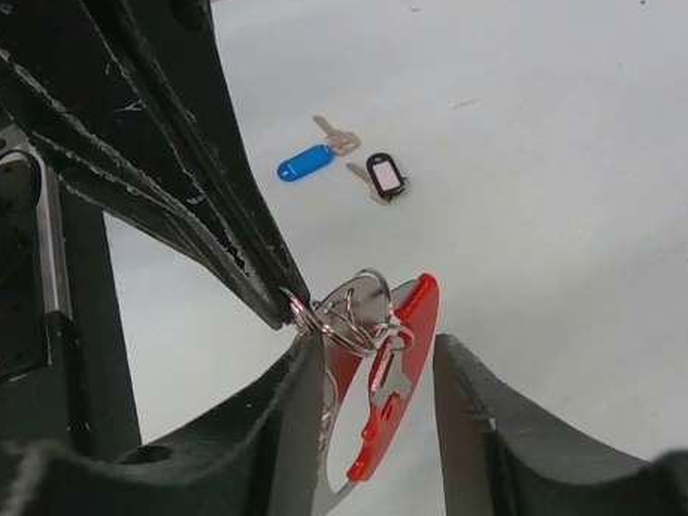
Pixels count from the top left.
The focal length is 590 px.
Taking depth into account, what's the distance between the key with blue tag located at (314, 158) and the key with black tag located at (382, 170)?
5.8 centimetres
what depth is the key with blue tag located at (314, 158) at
47.0 centimetres
